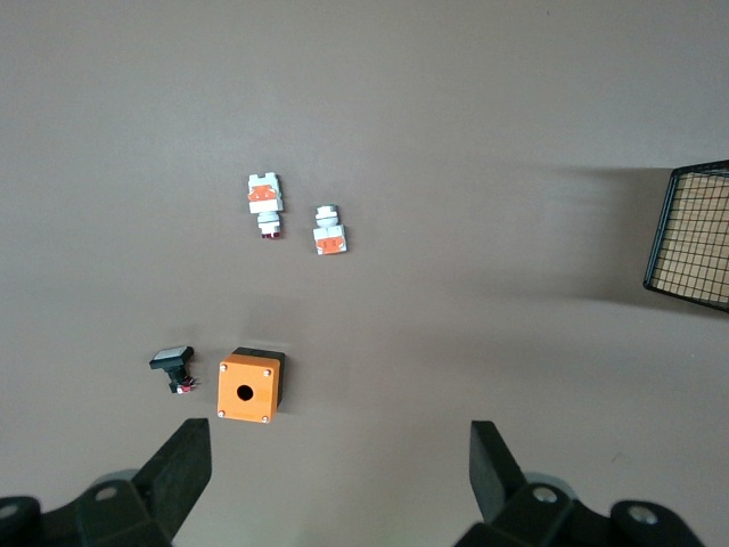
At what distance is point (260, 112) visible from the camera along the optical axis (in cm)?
57.8

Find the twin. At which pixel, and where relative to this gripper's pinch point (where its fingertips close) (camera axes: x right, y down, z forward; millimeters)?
(330, 230), offset (-38, -124, 406)

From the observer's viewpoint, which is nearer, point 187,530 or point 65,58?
point 65,58

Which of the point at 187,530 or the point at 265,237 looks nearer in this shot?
the point at 265,237

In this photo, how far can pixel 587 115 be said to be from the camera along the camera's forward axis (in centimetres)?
55.7

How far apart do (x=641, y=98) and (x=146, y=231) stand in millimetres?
675

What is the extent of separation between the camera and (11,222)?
617 mm

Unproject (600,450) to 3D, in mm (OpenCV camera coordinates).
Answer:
(331, 245, 623)

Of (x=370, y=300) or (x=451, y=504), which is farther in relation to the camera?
(x=451, y=504)

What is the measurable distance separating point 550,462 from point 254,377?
1.426 feet

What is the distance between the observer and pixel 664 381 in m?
0.603

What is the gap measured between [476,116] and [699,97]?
27.6 centimetres

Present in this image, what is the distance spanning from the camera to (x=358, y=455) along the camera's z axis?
2.110 ft

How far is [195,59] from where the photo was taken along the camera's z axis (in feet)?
1.876

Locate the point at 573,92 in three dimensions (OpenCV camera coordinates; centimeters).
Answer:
(26.0, -23.5, 55.4)

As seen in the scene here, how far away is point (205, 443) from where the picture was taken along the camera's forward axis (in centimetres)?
14.7

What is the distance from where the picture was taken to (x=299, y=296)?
2.009ft

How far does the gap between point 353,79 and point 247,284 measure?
0.307 metres
